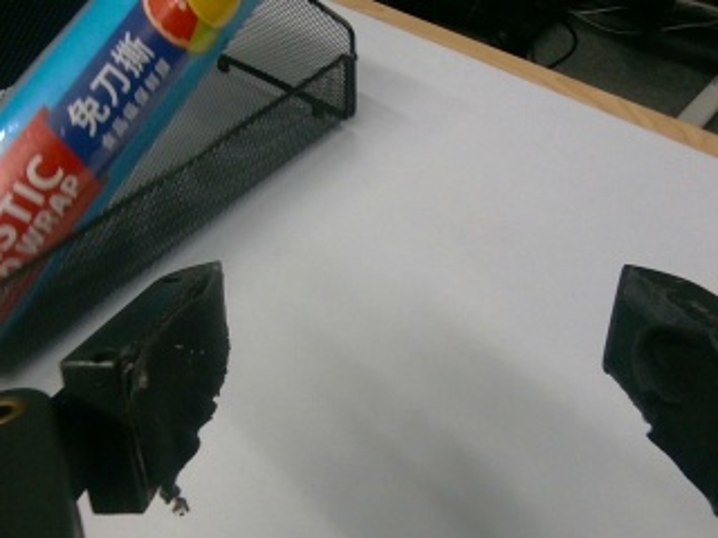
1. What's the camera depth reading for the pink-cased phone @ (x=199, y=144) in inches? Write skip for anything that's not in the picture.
skip
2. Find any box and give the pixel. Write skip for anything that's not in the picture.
(x=28, y=169)
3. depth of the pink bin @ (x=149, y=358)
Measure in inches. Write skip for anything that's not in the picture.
skip
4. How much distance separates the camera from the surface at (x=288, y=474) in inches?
Roughly 8.3 in from the viewpoint.
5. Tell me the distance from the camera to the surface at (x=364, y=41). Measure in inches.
Depth: 16.9 in.
